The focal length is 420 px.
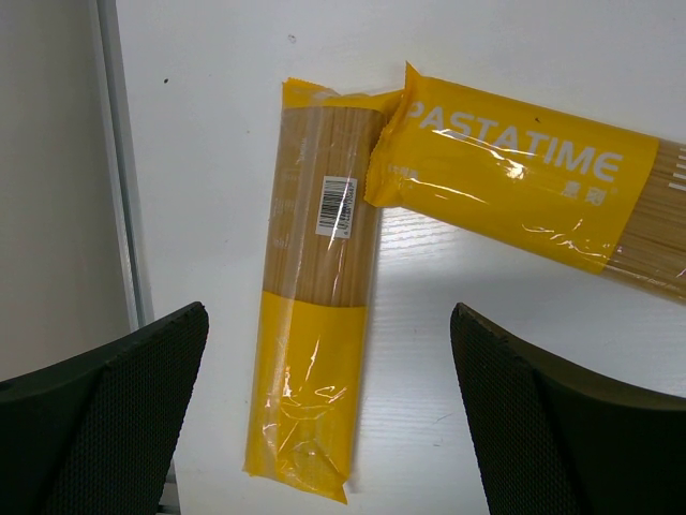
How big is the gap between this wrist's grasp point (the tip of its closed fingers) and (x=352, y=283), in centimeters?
13.2

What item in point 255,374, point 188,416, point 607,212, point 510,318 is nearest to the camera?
point 607,212

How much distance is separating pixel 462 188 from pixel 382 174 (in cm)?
5.2

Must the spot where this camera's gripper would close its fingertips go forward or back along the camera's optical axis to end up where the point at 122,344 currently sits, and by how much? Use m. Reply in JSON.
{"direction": "back", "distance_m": 0.047}

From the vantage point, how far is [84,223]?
0.374 meters

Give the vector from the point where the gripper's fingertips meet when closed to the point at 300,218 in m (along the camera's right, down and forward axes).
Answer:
(-0.022, -0.045, 0.132)

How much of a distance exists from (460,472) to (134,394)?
0.862ft

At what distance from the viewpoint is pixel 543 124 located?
0.801ft

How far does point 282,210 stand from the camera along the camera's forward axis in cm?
29.0

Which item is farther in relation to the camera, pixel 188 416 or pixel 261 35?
pixel 188 416

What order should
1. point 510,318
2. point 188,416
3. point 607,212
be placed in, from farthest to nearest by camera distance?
point 188,416 > point 510,318 > point 607,212

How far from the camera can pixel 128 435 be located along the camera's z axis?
9.4cm

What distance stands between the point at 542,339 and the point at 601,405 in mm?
231

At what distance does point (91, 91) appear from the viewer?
39.0 centimetres

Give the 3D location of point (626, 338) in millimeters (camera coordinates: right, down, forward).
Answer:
(175, 48, 258)

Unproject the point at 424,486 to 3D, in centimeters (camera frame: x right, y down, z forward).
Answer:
(5.9, 16.2, 30.1)

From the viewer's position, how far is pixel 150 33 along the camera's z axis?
1.141 ft

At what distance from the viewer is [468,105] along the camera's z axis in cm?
25.7

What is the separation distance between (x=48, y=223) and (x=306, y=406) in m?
0.257

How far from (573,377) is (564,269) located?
0.681ft

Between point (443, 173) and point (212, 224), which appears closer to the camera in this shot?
point (443, 173)

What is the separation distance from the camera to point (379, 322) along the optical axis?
0.995 feet

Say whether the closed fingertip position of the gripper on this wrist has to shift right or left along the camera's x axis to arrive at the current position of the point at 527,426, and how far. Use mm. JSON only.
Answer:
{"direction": "right", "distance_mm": 43}

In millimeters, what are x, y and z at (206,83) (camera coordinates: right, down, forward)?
(-109, -143, 335)

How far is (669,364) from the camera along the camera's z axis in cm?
25.2

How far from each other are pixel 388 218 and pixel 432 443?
163 millimetres

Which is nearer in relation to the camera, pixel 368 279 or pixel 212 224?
pixel 368 279
